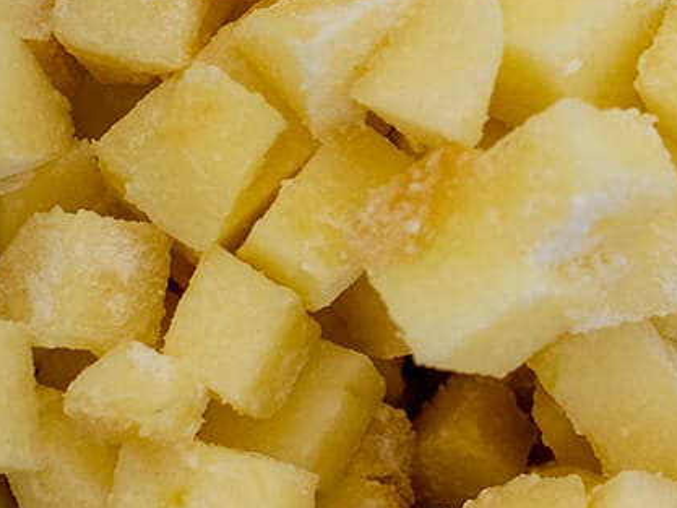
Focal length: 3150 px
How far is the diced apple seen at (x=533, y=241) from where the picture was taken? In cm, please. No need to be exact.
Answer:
The diced apple seen at (x=533, y=241) sits about 33cm away.
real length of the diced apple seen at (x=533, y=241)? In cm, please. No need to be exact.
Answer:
Approximately 3cm.
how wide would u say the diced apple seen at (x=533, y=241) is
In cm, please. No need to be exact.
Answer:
2cm
